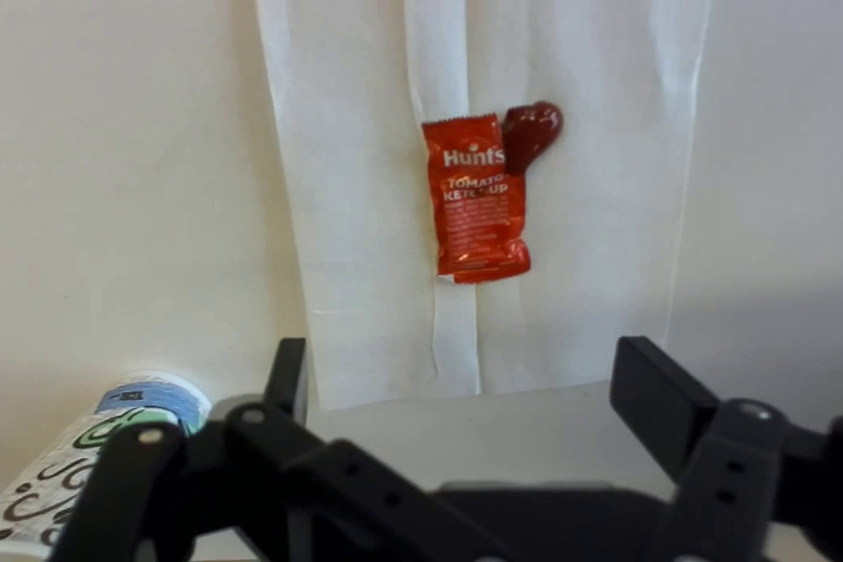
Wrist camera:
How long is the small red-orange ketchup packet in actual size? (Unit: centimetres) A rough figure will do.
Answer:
7
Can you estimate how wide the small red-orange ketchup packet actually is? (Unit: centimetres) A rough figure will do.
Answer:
4
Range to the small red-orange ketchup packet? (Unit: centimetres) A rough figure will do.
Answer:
23
